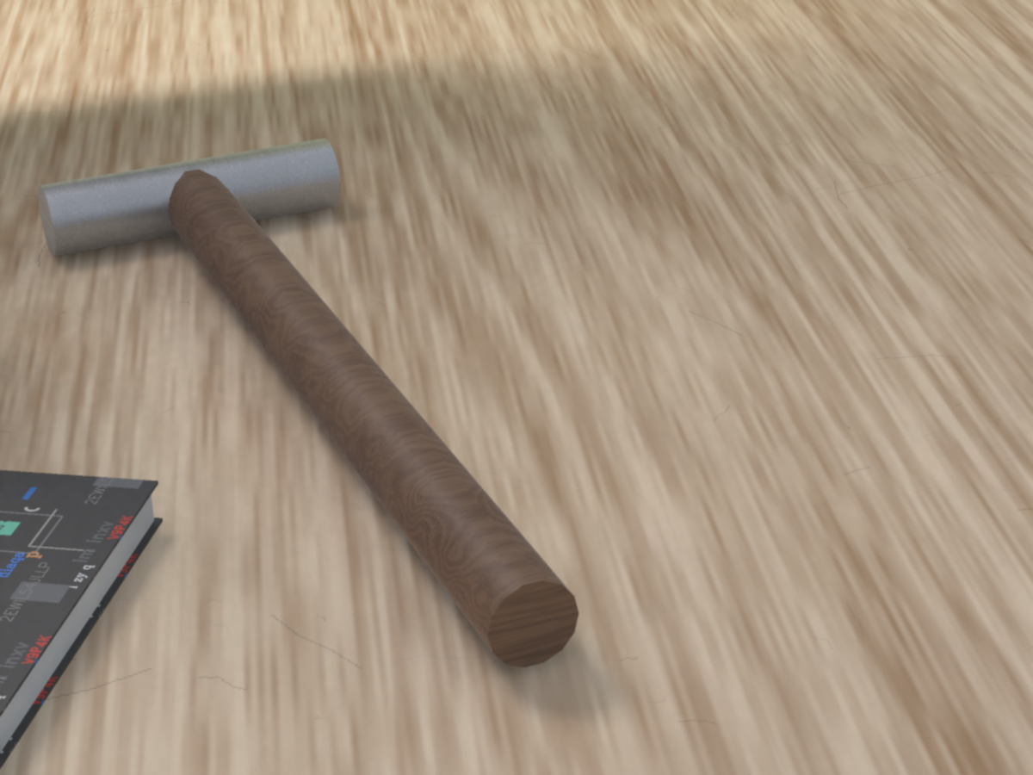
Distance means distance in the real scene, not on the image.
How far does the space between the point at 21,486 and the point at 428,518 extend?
4.86 inches

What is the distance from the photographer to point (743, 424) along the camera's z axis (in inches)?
25.81

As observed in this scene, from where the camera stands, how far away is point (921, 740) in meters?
0.509

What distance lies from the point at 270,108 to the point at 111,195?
16.5 cm

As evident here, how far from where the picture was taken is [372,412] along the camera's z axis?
0.615 m

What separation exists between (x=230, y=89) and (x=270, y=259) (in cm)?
26.2

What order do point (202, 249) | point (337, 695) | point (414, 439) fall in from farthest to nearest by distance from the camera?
point (202, 249) > point (414, 439) > point (337, 695)

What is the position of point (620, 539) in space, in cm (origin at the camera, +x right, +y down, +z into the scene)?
(2.9, 4.3, 59.6)

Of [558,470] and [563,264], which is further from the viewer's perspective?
[563,264]

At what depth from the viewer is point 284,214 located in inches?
32.01

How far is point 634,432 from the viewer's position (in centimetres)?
65.3

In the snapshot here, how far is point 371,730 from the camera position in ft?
1.700

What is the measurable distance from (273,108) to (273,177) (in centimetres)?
13.9

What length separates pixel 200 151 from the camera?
885mm

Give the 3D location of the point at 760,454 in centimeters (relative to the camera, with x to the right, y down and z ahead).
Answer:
(7.3, 2.0, 63.8)

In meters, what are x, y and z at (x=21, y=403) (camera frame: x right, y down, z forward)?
(-0.159, 0.005, 0.682)

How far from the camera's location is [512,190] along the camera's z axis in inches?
32.93

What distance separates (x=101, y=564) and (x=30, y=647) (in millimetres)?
40

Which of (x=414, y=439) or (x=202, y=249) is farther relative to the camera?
(x=202, y=249)

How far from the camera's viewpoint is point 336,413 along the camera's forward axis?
0.628 metres

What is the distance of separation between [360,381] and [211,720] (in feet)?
0.460

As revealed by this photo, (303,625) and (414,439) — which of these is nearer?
(303,625)

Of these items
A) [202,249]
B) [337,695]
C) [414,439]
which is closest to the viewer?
[337,695]
